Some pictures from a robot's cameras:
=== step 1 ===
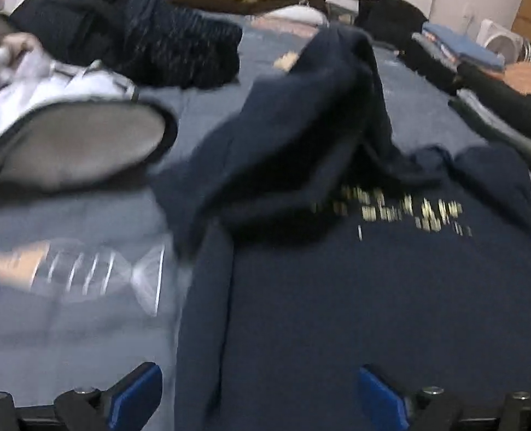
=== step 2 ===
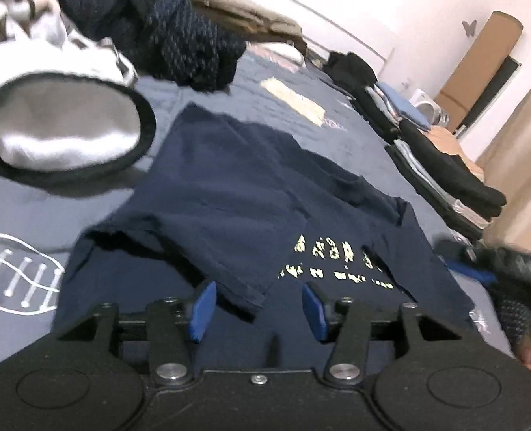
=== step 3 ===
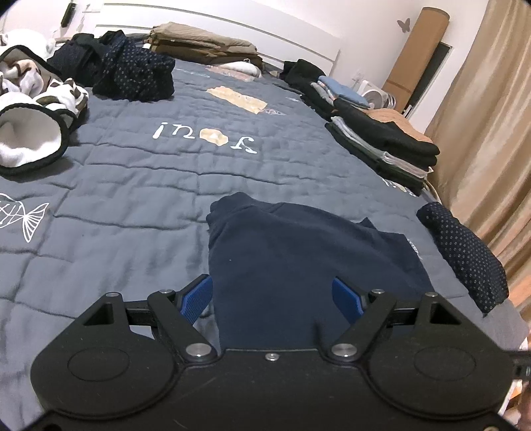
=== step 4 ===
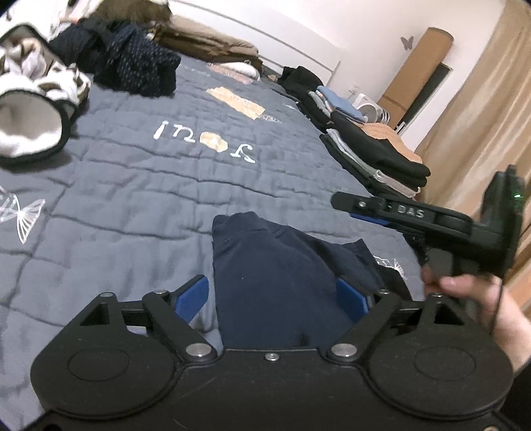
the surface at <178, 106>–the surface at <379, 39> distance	1855mm
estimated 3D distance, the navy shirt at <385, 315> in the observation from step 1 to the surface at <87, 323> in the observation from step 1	232mm
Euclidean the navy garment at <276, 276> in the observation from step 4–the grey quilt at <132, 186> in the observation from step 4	191mm
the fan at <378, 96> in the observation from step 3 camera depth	1544mm
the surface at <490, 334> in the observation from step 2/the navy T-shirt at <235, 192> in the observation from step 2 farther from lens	the surface at <490, 334> in the observation from step 2
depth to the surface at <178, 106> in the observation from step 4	471mm
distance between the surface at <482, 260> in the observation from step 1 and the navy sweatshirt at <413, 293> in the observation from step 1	134mm
